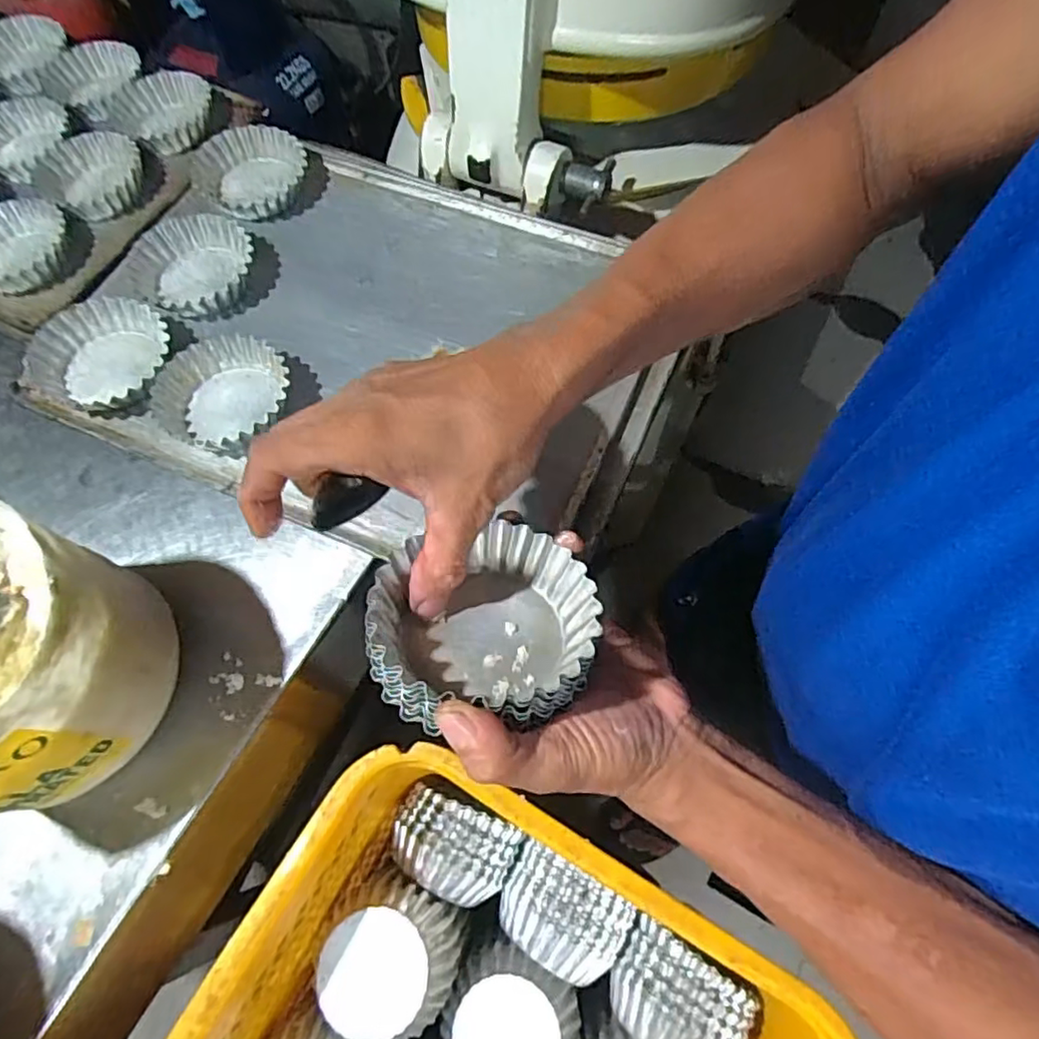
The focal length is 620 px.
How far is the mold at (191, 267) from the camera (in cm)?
53.0
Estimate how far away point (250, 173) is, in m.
0.558
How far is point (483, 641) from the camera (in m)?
0.270
